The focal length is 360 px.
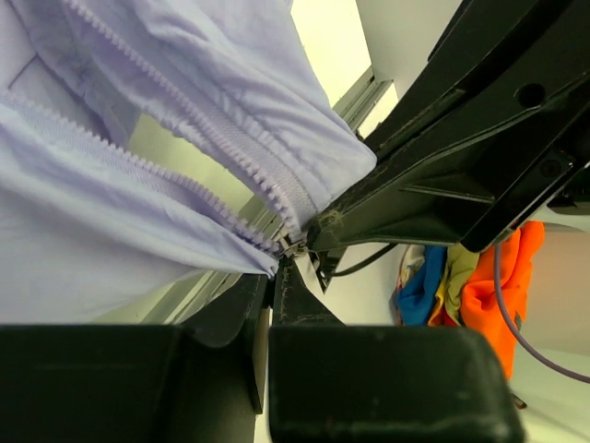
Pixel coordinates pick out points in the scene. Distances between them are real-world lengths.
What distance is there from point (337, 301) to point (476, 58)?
1.328 ft

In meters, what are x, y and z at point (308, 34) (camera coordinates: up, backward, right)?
(0.223, -0.422, 0.024)

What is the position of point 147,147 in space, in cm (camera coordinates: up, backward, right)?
(5.5, -25.5, -10.0)

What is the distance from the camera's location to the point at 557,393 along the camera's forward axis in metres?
1.715

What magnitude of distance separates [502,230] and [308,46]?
35.6 centimetres

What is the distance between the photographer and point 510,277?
0.591m

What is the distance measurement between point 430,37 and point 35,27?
554 millimetres

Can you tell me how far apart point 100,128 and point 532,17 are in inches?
8.81

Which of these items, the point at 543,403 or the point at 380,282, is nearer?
the point at 380,282

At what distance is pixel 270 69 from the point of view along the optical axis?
136 millimetres

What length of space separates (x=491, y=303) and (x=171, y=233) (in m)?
0.606

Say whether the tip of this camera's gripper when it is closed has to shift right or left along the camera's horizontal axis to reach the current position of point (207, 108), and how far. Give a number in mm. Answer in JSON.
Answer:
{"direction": "left", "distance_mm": 24}

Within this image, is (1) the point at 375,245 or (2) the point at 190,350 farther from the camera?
(1) the point at 375,245

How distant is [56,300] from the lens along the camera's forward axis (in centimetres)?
20.7

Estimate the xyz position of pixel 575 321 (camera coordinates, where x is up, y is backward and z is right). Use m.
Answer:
(-0.231, -0.856, 0.688)

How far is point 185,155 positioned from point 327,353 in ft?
0.892

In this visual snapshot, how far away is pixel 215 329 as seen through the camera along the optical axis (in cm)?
7.6

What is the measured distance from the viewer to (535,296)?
86.1 cm

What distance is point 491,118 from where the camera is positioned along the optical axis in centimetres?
10.8

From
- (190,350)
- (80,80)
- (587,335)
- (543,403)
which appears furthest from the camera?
(543,403)

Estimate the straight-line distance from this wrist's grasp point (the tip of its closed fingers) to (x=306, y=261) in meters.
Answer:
0.269

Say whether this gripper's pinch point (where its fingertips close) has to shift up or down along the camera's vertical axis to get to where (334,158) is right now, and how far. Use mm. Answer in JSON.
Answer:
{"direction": "up", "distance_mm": 38}

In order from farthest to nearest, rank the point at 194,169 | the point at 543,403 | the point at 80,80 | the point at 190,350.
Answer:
the point at 543,403 > the point at 194,169 > the point at 80,80 > the point at 190,350

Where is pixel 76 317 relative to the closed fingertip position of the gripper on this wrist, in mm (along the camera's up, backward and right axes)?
(-39, -68, -123)

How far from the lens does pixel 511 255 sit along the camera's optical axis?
23.52 inches

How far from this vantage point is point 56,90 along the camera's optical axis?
20.3 cm
